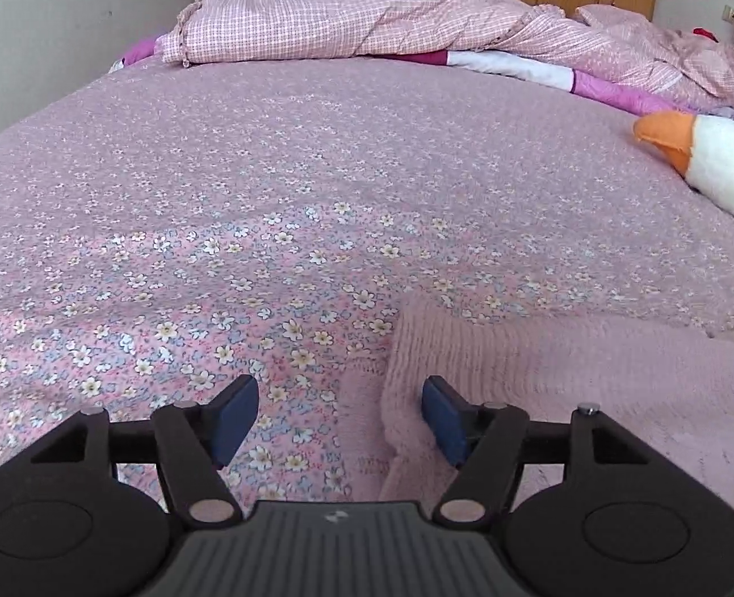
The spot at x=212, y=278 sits 24.9 centimeters from the camera.
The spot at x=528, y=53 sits 77.1 centimeters from the camera.
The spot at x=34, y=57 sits 120.4 centimeters from the camera.
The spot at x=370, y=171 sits 37.2 centimeters from the camera.
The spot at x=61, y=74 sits 140.6 centimeters from the camera.
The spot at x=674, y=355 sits 22.4 centimeters from the camera.
